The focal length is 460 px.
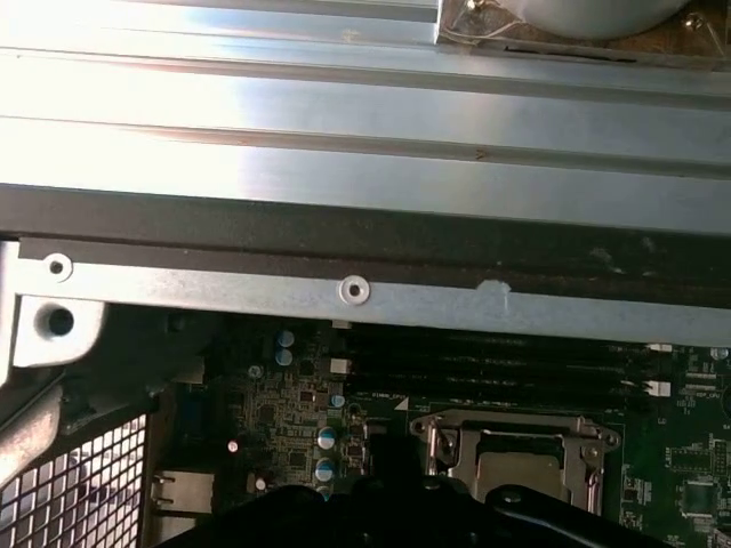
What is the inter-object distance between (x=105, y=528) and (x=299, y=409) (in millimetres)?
90

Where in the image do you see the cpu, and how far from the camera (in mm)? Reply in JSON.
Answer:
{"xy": [520, 474], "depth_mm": 211}

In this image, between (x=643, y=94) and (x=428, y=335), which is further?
(x=643, y=94)

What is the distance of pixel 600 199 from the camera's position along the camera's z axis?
25.0cm

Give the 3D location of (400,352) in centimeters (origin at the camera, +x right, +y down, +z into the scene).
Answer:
(1.8, 3.6, 22.1)

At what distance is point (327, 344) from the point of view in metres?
0.220

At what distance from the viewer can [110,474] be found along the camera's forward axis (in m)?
0.159

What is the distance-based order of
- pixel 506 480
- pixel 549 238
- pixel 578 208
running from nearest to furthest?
pixel 549 238, pixel 506 480, pixel 578 208

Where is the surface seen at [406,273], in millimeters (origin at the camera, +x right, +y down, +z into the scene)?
(7, -1, 75)

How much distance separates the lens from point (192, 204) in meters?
0.075

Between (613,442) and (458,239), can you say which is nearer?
(458,239)

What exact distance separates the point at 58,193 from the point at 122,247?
1.4 centimetres

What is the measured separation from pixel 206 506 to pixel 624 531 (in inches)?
6.39

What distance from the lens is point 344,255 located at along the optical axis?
0.075m

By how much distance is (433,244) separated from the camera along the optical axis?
75 millimetres

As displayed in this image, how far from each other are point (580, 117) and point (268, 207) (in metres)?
0.239

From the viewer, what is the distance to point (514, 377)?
220mm

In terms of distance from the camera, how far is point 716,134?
0.830ft
